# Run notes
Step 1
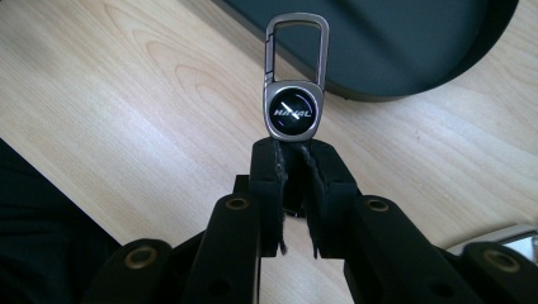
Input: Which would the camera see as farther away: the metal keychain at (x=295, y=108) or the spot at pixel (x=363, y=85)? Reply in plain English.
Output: the spot at pixel (x=363, y=85)
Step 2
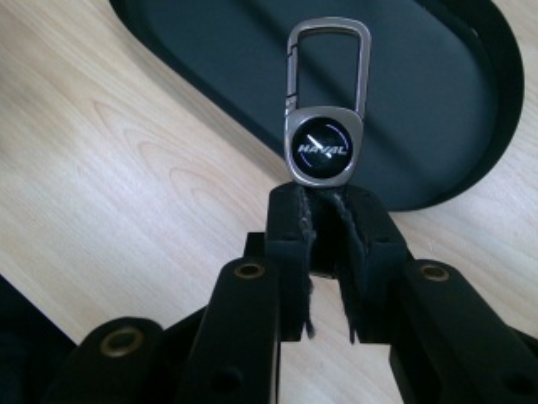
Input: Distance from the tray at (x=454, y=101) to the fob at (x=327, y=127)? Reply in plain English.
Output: Looks like 0.206 m.
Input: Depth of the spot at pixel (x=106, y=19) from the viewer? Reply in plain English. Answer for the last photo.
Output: About 0.271 m.
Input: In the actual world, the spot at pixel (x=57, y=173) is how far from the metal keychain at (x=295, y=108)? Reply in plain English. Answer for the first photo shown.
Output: 0.232 m
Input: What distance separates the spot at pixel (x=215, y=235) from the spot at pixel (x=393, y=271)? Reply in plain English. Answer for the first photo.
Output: I get 0.036 m.
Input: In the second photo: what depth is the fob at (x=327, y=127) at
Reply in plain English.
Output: Around 0.077 m.
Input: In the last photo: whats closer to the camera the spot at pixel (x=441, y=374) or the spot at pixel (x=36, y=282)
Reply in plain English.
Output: Should be the spot at pixel (x=441, y=374).
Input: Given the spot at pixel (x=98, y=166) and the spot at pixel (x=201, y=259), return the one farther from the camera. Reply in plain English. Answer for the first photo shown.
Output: It's the spot at pixel (x=98, y=166).
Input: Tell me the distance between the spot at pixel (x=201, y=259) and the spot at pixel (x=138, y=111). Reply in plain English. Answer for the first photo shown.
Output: Roughly 0.192 m.
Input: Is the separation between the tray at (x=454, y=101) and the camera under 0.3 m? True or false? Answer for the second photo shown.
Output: True
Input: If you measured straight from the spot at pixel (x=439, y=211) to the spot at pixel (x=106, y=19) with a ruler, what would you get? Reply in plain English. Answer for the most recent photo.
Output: It comes to 0.273 m.
